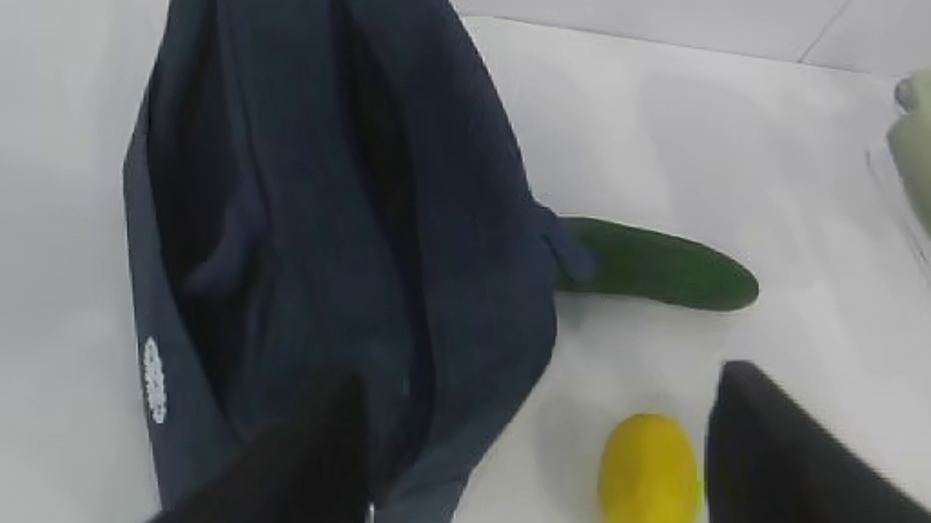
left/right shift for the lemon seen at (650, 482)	57 millimeters to the right
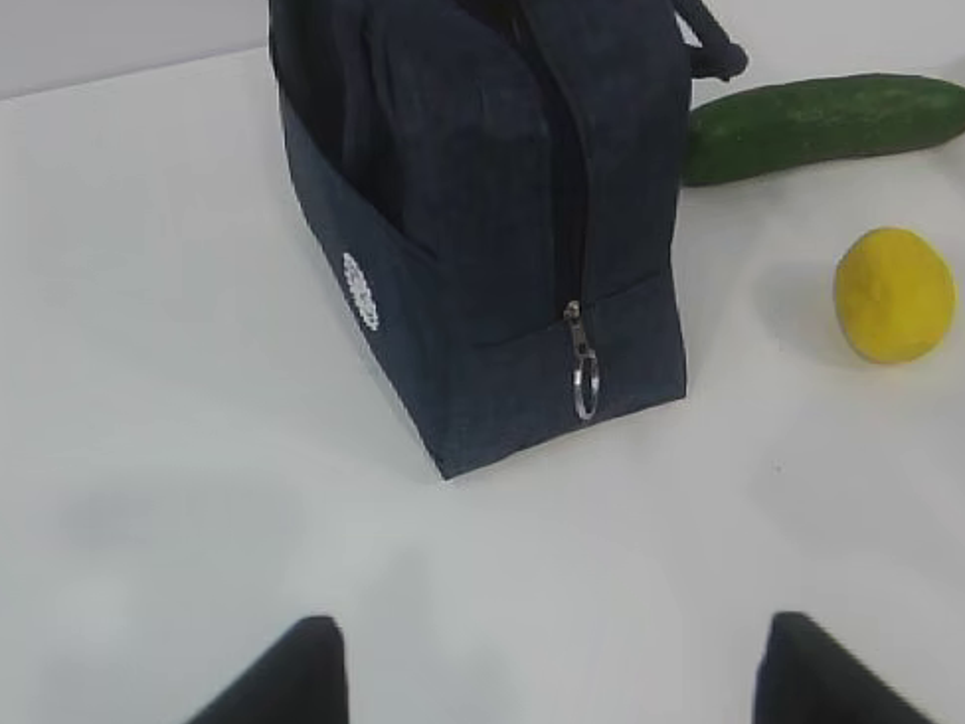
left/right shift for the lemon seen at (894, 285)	154 millimeters to the right
